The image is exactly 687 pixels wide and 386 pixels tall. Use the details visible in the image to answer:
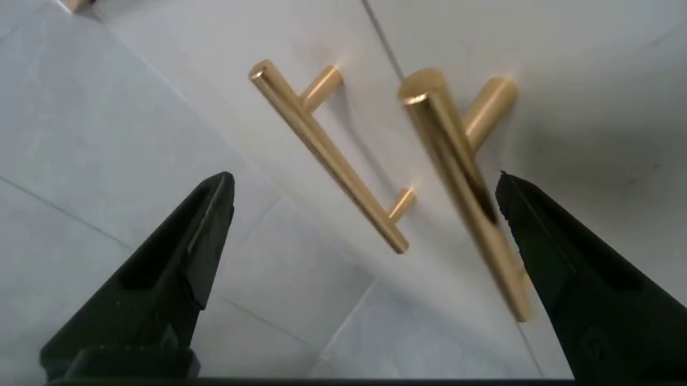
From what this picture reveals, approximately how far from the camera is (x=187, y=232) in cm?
9.0

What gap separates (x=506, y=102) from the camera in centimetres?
10.7

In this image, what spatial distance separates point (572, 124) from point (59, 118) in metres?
0.50

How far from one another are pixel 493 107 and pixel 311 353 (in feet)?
2.77

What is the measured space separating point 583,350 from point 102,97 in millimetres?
510

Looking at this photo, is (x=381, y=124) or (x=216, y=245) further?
(x=381, y=124)

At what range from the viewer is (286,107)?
0.15 metres

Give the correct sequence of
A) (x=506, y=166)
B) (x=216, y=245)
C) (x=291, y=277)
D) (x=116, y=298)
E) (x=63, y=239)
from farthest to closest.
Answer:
(x=291, y=277) > (x=63, y=239) > (x=506, y=166) > (x=216, y=245) > (x=116, y=298)

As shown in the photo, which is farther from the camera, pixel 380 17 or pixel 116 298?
pixel 380 17

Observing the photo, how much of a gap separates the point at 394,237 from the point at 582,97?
0.14 meters

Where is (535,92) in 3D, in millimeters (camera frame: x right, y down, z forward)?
(57, -29, 102)

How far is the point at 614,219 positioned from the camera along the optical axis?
12.5 centimetres

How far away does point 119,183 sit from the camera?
469 millimetres

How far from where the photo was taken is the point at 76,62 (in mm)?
395

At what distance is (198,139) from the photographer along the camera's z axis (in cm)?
51.3

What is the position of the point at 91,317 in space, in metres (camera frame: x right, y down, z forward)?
(-0.049, 0.025, 0.068)

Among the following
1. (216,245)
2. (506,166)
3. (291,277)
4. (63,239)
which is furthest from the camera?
(291,277)

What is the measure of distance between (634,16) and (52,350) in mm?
132

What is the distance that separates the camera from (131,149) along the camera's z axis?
1.516ft

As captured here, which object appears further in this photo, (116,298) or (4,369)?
(4,369)

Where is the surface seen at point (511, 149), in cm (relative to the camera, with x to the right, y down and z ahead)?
(6.3, -1.6, 12.9)

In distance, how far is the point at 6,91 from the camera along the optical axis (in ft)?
1.21

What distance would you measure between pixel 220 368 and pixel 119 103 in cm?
52.4
